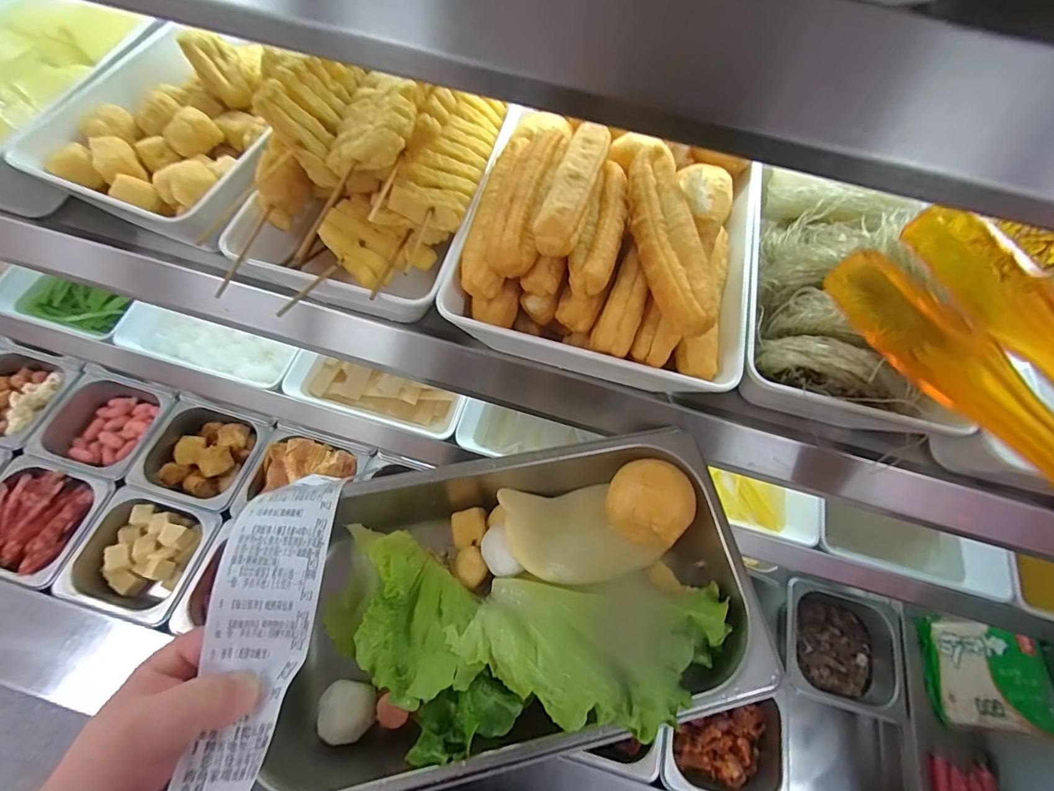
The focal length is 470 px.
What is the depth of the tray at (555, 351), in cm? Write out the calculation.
Endpoints: (448, 251), (747, 320)
Real span: about 21.0 cm
Span in the image = sqrt((747 - 448)^2 + (320 - 251)^2) = 307 px
Depth = focal length * real span / span in the image = 470 * 21.0 / 307 = 32.1 cm
